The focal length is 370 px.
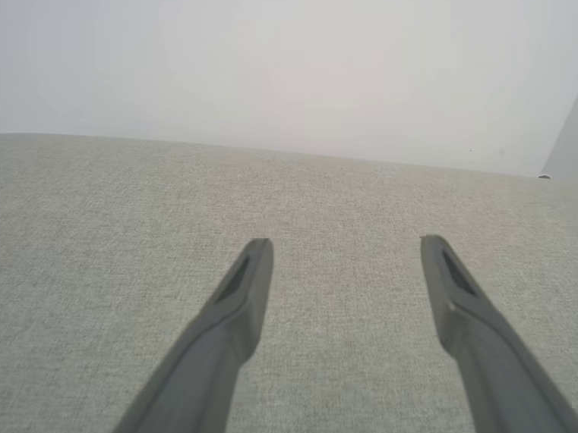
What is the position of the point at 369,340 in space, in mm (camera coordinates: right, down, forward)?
(49, 74, 226)

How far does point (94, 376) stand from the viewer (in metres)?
0.214

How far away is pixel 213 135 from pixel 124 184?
0.284 m

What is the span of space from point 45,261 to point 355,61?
1.509 feet

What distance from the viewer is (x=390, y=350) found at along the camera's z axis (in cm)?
22.1

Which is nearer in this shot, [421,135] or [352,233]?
[352,233]

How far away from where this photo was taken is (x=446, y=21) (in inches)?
19.77

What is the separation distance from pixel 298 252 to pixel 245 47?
0.386m

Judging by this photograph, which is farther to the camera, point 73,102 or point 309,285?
point 73,102

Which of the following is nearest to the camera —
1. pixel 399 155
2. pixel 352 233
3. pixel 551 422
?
pixel 551 422

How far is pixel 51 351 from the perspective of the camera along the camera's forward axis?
0.736 ft

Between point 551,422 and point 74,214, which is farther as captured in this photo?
point 74,214

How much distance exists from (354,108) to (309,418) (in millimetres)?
492

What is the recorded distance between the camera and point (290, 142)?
626 mm

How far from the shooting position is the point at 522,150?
618 mm

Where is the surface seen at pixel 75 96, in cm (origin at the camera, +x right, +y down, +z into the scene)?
(-32.1, -18.4, 60.1)

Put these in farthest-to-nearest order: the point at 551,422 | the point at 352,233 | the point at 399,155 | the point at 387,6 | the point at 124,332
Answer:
the point at 399,155
the point at 387,6
the point at 352,233
the point at 124,332
the point at 551,422

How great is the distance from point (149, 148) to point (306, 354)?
0.315m

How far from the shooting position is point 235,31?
532mm

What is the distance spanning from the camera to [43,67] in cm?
57.8

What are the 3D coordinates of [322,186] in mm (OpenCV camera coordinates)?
(33, -31, 372)

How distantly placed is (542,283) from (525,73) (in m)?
0.440

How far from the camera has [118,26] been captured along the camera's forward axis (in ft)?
1.768
